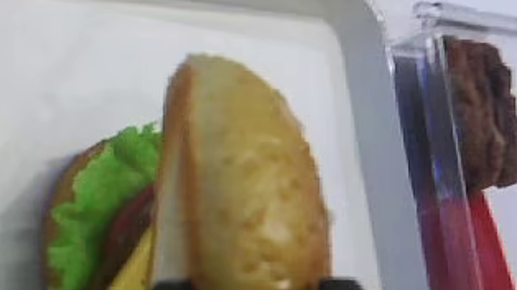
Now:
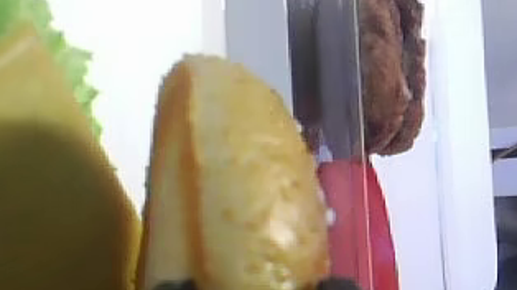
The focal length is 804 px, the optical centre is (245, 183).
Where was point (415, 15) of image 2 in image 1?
[505, 79]
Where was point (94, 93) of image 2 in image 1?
hidden
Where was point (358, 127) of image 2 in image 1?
[458, 173]
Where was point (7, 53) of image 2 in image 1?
hidden
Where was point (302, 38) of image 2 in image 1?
[413, 115]
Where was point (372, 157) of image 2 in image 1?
[486, 190]
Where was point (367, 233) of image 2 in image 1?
[474, 251]
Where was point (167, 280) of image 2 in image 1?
on the gripper
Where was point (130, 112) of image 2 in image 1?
hidden
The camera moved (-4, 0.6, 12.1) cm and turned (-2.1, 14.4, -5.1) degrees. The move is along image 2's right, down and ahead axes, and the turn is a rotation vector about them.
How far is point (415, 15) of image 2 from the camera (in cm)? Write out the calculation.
In image 1: (505, 79)
Lens distortion: small
Without the rotation = (505, 79) rotated by (2.1, -14.4, 5.1) degrees = (304, 68)
Parallax in x = 304 - 415 = -111 px
Pixels from centre = 304 - 245 = 59 px
Depth = (focal length · move right - pixels from centre · move ahead) / parallax = (804 · (-4) - 59 · 12.1) / (-111) = (-3216 - 713.9) / (-111) = -3929.9 / (-111) = 35.4 cm
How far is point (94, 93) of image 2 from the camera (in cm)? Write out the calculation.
In image 1: hidden, so can't triangulate
Depth ≈ 21.7 cm
